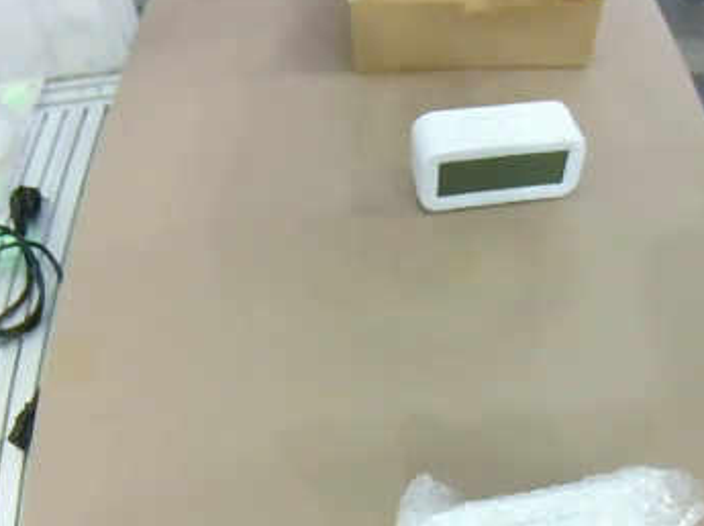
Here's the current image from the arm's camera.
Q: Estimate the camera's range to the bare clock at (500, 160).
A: I'd say 57.2 cm.
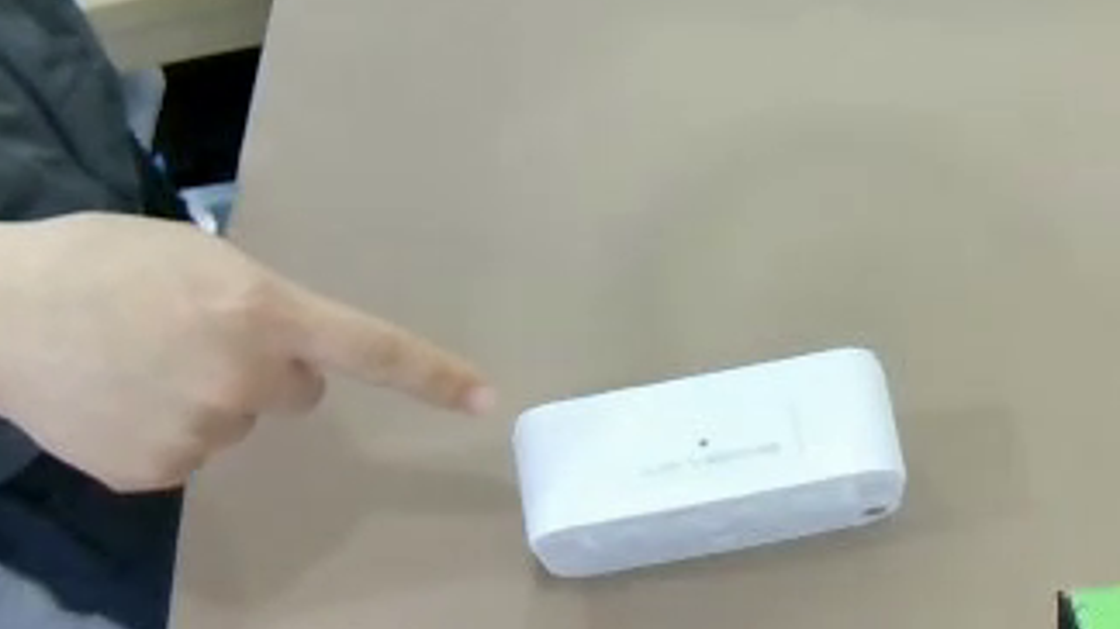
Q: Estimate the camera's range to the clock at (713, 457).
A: I'd say 42.6 cm.
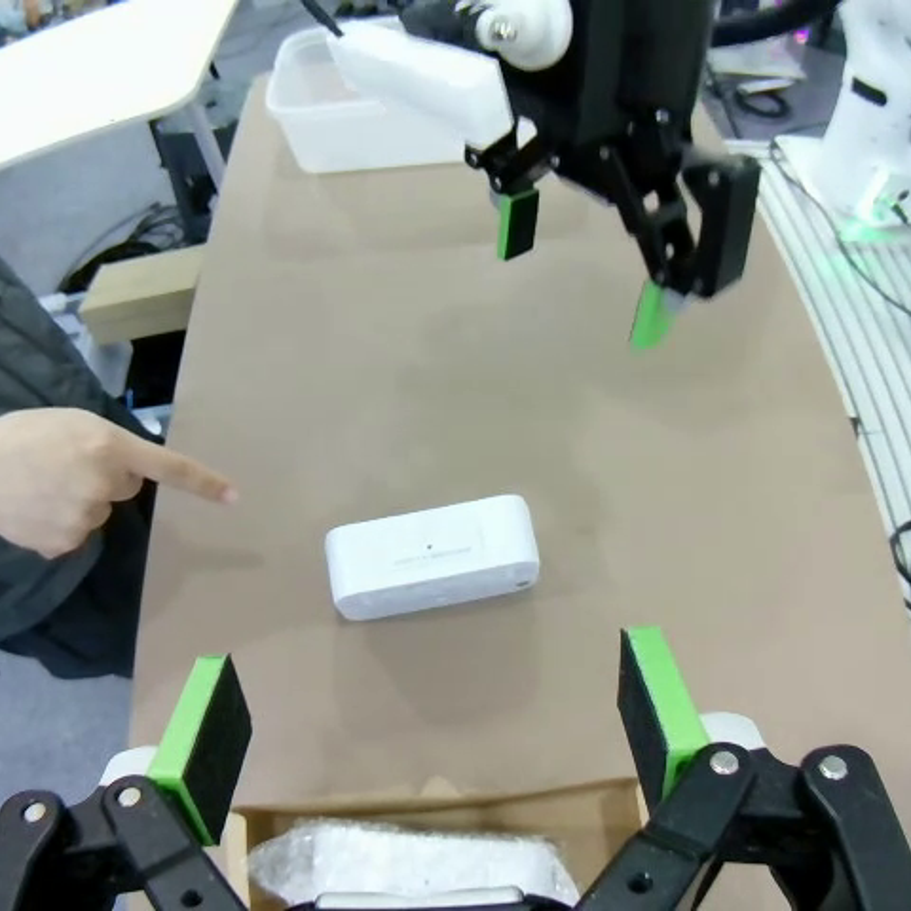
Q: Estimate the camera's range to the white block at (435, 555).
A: I'd say 42.7 cm.
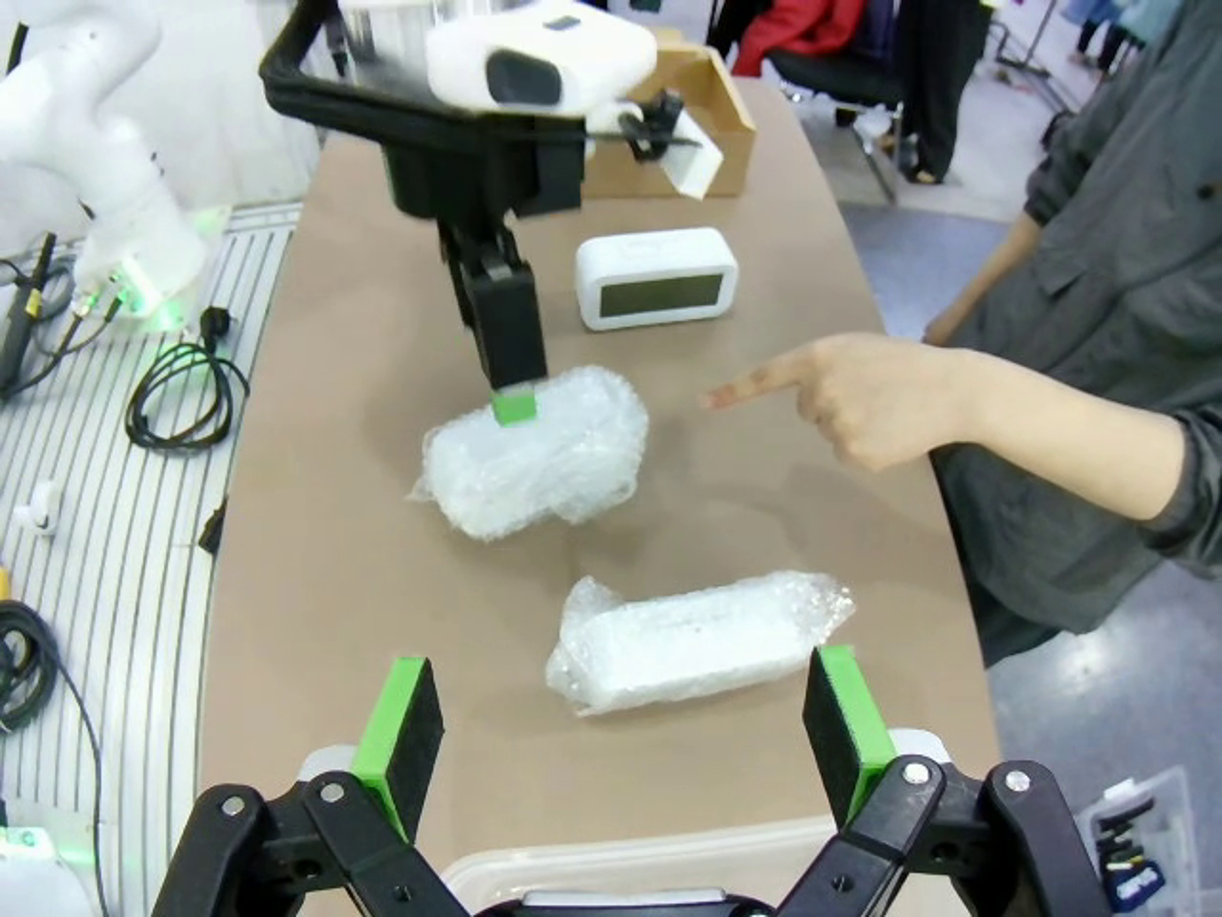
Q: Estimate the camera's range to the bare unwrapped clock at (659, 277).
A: I'd say 56.8 cm.
